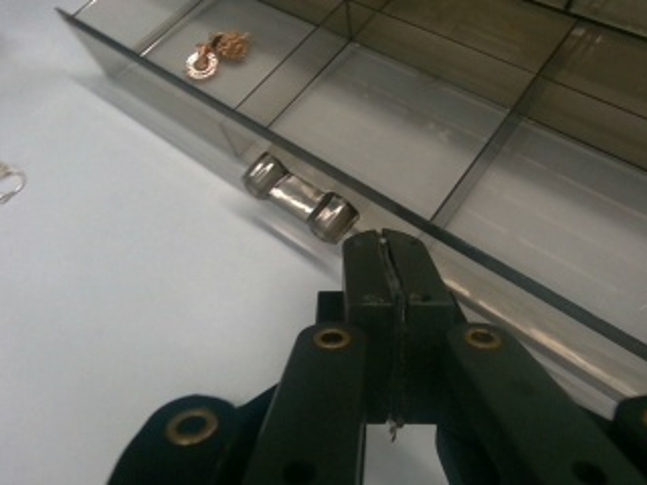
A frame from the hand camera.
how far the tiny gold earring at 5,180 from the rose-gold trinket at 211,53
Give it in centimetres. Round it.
9 centimetres.
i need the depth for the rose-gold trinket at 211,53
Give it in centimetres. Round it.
18 centimetres.
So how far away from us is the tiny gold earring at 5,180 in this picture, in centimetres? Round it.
16 centimetres.
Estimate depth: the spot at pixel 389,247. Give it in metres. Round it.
0.09 metres.
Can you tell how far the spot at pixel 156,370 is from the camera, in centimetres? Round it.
12 centimetres.
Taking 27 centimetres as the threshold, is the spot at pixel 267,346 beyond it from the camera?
No.
